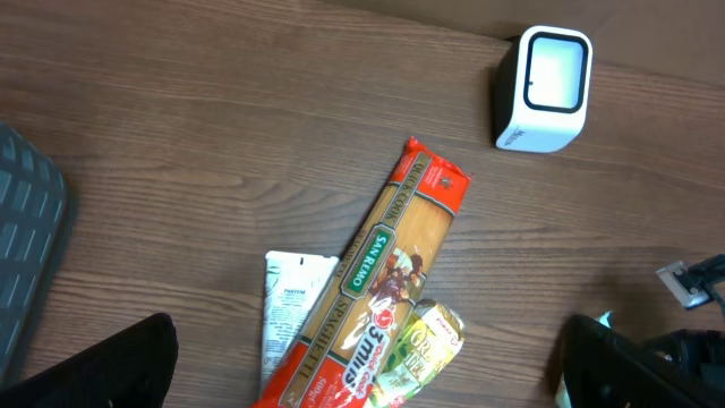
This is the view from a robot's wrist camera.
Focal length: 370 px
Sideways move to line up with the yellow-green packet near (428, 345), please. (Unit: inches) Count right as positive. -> 2.4
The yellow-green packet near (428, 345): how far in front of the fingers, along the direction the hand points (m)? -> 0.179
